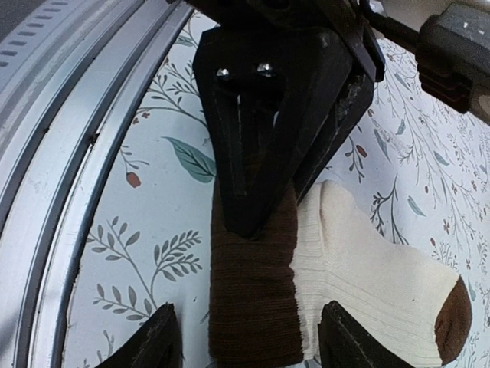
Operator: The metal edge rail at 36,210: nearer than 61 millimeters to the end effector's fingertips? Answer yes or no.
Robot: No.
Operator: Where along the depth axis is the brown fabric at 254,322, counting from the camera, in millimeters? Use a full sentence.
Robot: The distance between the lens and the brown fabric at 254,322 is 82 millimeters.
